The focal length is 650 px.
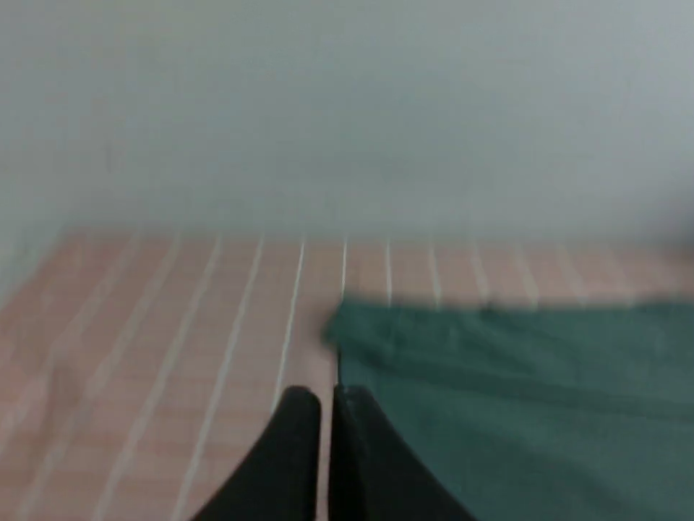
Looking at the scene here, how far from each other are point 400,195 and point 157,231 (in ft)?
0.90

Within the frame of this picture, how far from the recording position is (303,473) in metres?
0.08

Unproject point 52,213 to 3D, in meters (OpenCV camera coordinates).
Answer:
(-0.325, -0.052, 0.707)

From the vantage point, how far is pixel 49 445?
0.44m

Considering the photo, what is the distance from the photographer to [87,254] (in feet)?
2.21

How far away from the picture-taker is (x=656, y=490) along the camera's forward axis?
1.427 ft

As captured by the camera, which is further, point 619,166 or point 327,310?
point 619,166

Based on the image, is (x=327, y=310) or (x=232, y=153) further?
(x=232, y=153)

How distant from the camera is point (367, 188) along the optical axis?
0.69 m

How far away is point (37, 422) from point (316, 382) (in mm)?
207

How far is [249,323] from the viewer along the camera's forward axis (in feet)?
1.90

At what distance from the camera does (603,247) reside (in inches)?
29.34

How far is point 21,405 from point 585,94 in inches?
21.95

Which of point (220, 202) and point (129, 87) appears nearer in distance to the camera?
point (129, 87)

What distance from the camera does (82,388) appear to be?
492 millimetres

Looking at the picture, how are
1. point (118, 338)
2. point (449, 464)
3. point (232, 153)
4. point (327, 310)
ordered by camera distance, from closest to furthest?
point (449, 464) < point (118, 338) < point (327, 310) < point (232, 153)

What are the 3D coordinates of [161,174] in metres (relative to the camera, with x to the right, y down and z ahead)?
(-0.196, -0.091, 0.683)

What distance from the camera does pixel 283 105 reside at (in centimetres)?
63.6

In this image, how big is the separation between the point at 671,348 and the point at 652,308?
6.8 cm

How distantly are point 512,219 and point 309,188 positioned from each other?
22.2cm

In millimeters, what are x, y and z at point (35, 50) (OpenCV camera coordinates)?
(-291, -197, 602)

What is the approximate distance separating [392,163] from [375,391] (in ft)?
0.87

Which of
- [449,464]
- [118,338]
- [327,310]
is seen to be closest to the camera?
[449,464]
